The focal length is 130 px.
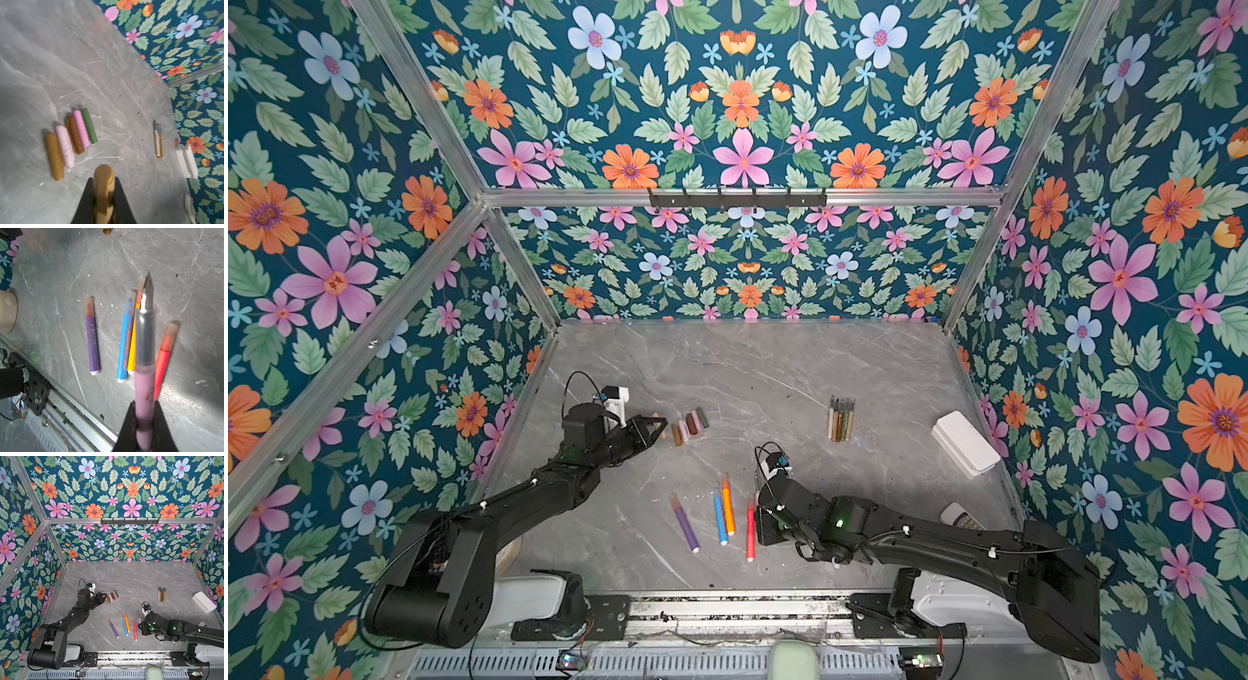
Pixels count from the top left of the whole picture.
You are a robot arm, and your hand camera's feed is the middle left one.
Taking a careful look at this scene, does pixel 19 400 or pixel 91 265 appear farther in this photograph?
pixel 19 400

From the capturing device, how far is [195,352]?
13.9cm

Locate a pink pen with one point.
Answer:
(145, 383)

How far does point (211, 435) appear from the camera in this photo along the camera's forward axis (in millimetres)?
125

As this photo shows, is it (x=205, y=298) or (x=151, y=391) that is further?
(x=205, y=298)

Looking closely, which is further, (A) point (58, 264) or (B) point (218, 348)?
(A) point (58, 264)

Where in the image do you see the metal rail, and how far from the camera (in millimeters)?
(72,408), 279 millimeters

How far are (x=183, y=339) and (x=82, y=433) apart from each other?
24.0 cm

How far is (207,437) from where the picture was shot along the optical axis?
0.127 meters

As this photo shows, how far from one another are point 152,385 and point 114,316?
168mm

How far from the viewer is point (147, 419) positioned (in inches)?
2.91

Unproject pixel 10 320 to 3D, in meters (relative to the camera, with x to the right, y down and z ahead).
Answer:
(-0.287, -0.055, 0.456)

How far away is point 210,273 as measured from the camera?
131 mm

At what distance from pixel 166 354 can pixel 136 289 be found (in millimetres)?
110

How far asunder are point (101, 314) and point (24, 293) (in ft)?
1.029

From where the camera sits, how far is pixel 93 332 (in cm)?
24.3

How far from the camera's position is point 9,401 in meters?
0.416

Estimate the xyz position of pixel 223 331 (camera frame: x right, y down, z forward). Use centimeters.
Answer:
(12.8, -0.9, 12.0)

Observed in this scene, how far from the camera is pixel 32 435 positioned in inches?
13.60
